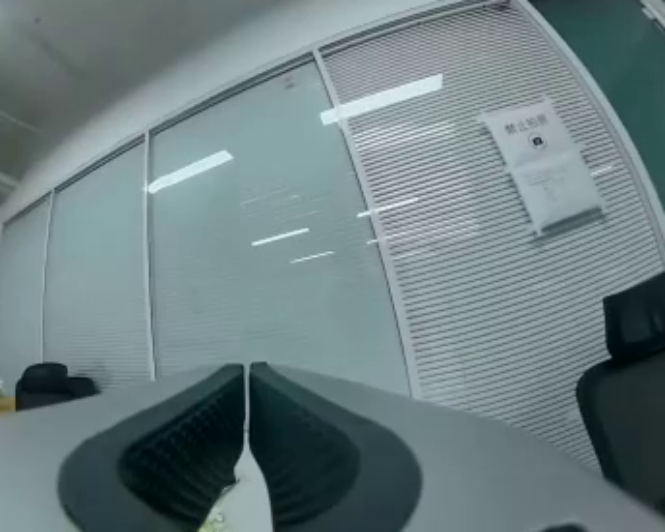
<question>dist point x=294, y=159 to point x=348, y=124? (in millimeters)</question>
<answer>273</answer>
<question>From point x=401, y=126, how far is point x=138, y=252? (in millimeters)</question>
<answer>1382</answer>
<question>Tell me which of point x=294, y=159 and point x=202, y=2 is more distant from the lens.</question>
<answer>point x=202, y=2</answer>
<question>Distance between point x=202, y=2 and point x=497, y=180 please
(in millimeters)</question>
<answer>2338</answer>
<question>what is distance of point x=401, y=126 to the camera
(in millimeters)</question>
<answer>1116</answer>
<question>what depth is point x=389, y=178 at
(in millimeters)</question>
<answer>1102</answer>
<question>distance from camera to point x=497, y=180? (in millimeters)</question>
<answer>1013</answer>
